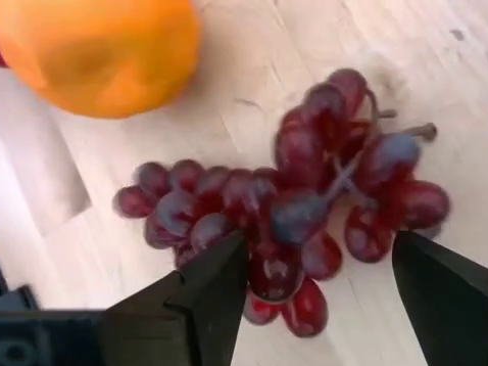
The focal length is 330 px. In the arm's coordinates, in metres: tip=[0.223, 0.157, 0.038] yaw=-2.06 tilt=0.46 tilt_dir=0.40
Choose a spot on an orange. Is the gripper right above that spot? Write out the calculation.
Orange: pixel (93, 46)
Spot straight below the gripper: (321, 240)
Offset right in the image ≈ -0.074 m
Offset up in the image ≈ 0.065 m
Image right, in the arm's axes = (cos(yaw), sin(yaw)) = (cos(-2.06), sin(-2.06)) = (-0.470, -0.883)
Image up, in the arm's axes = (-sin(yaw), cos(yaw)) = (0.883, -0.470)
Move = offset right × image right + offset up × image up = -0.074 × (-0.470, -0.883) + 0.065 × (0.883, -0.470) = (0.092, 0.035) m
Goal = tip + move = (0.223, 0.157) + (0.092, 0.035) = (0.315, 0.192) m
Distance to move = √(0.092² + 0.035²) = 0.098 m
Lined up (within 0.02 m)? 0.098 ≥ 0.02, so no
